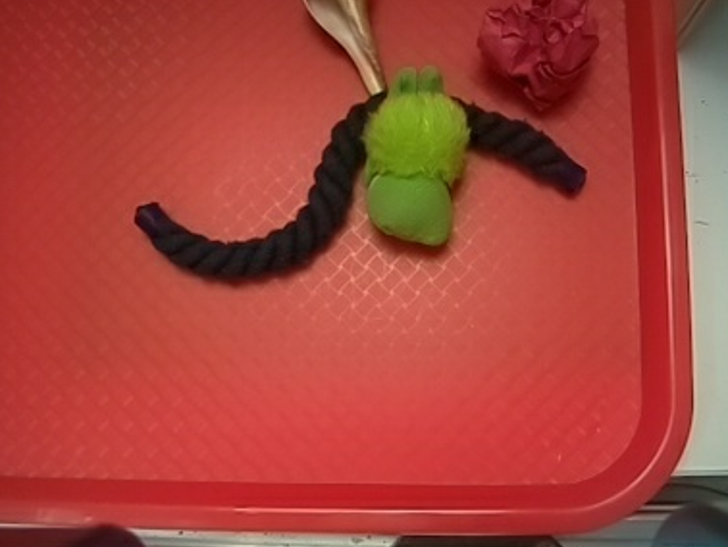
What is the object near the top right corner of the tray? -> It is a crumpled ball of reddish-pink paper.
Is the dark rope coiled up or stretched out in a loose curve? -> The rope is stretched out in a loose curve.
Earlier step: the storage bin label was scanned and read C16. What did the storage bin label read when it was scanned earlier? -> C16
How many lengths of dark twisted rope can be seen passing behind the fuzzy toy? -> There is one dark rope, with an end showing on each side.
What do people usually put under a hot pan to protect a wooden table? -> A trivet
Determine whether the red tray seen at (245, 501) is located at a distance greater than 8 in from the camera. Answer yes or no. -> yes
How far is the red tray seen at (245, 501) located from point (361, 133)? -> around 6.7 in
